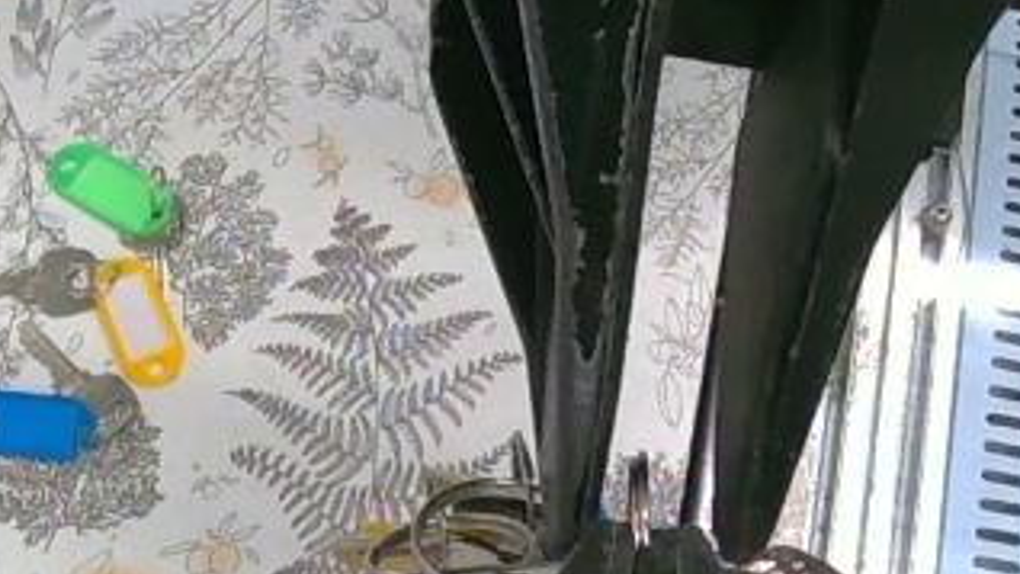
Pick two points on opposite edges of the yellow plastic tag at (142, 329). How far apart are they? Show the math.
Physical span ≈ 4.7 cm
Edges: (117, 261), (162, 382)
Apparent span = sqrt((162 - 117)^2 + (382 - 261)^2) = 129 px
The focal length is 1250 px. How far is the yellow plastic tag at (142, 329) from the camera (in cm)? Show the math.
Distance = focal length * physical span / apparent span = 1250 * 4.7 / 129 = 45.5 cm
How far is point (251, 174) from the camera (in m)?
0.459
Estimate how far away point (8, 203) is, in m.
0.444
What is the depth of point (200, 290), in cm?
44.4
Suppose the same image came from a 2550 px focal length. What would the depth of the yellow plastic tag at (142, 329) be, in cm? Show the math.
Distance = focal length * physical span / apparent span = 2550 * 4.7 / 129 = 92.9 cm
